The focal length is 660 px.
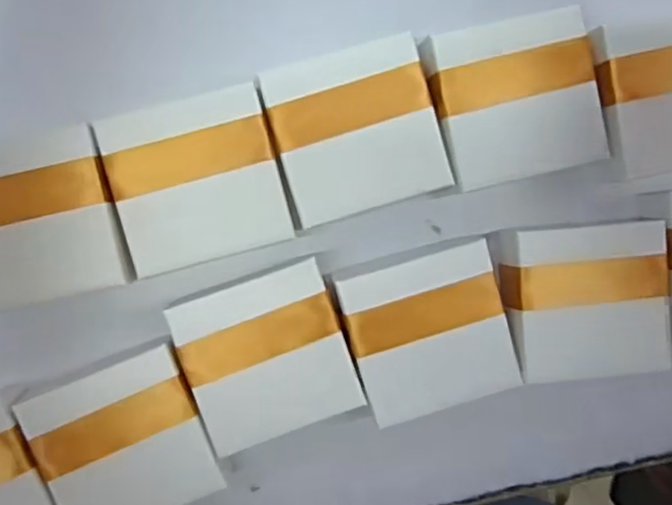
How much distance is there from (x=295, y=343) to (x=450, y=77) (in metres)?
0.14

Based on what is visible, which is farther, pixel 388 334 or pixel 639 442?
pixel 639 442

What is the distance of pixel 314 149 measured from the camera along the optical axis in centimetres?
28.4

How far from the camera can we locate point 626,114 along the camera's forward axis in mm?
291

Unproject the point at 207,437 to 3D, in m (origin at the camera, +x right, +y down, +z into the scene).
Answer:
(-0.056, 0.080, 0.286)

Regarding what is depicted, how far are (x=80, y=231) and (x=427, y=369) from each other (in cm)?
16.1

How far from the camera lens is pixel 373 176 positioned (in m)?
0.29

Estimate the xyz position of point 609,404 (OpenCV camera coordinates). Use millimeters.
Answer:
(140, 78, 336)

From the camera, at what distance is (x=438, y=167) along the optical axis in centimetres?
28.9

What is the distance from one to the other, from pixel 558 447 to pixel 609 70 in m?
0.18

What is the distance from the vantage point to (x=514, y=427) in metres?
0.34

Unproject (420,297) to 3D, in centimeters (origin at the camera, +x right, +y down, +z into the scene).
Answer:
(3.8, 2.0, 29.7)

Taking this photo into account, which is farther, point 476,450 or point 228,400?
point 476,450

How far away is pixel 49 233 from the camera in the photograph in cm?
27.2

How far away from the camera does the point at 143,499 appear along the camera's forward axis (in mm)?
288

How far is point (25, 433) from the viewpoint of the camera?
279mm

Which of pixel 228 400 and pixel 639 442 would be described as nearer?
pixel 228 400

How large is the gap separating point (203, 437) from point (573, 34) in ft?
0.78

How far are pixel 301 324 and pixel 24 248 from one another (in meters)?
0.12

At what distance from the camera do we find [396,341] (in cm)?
29.7

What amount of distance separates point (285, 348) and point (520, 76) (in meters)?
0.16
